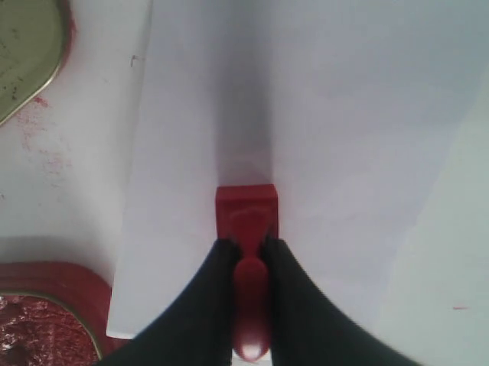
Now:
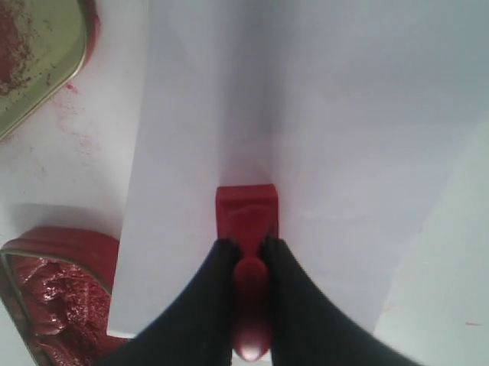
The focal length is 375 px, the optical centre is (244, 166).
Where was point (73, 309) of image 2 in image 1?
[36, 358]
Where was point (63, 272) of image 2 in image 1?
[24, 314]
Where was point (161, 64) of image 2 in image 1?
[143, 70]
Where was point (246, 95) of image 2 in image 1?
[235, 98]
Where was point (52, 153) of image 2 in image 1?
[15, 176]
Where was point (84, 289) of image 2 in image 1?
[49, 333]
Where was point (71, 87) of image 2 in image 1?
[40, 100]
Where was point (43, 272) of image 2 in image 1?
[1, 316]
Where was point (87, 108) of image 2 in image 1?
[58, 123]
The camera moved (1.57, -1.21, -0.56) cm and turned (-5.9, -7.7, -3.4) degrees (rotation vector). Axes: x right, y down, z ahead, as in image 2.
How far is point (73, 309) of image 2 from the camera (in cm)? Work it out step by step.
Same point in image 1: (36, 358)
Lens distortion: small
Corrected for the turn = (36, 358) rotated by (5.9, 7.7, 3.4) degrees = (96, 292)
Shift in x = 96 − 73 = 23 px
Pixels from centre = 96 − 244 = -148 px
Depth = (focal length × move right − pixels from centre × move ahead) / shift = (375 × 1.57 − (-148) × (-0.56)) / 23 = (588.75 − 82.88) / 23 = 505.87 / 23 = 22.0 cm
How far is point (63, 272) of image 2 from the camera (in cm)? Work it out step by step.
Same point in image 1: (24, 314)
Lens distortion: small
Corrected for the turn = (24, 314) rotated by (5.9, 7.7, 3.4) degrees = (86, 253)
Shift in x = 86 − 63 = 23 px
Pixels from centre = 86 − 244 = -158 px
Depth = (focal length × move right − pixels from centre × move ahead) / shift = (375 × 1.57 − (-158) × (-0.56)) / 23 = (588.75 − 88.48) / 23 = 500.27 / 23 = 21.8 cm
